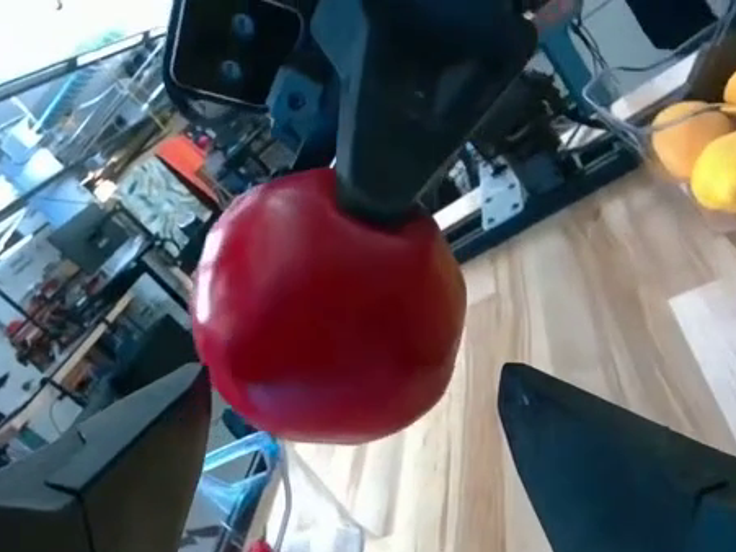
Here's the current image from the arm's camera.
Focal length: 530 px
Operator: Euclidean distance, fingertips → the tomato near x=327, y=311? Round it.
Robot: Close to 2 centimetres.
